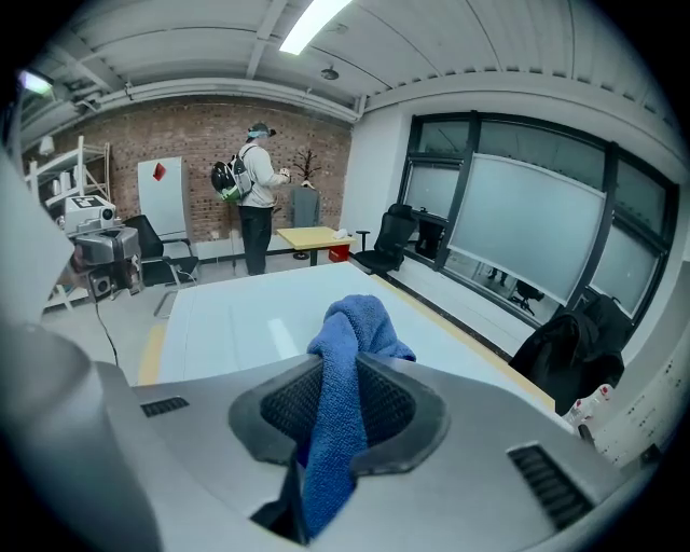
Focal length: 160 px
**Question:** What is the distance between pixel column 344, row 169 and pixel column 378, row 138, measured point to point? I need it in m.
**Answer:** 0.944 metres

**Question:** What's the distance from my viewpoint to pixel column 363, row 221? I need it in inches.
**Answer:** 112.5 inches

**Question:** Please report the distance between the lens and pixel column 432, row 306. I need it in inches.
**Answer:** 79.3 inches

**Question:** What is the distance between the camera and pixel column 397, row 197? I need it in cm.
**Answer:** 244.2 centimetres

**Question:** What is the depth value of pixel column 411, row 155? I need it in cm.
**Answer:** 209.9 centimetres

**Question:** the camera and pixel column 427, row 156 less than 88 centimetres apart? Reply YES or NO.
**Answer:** NO

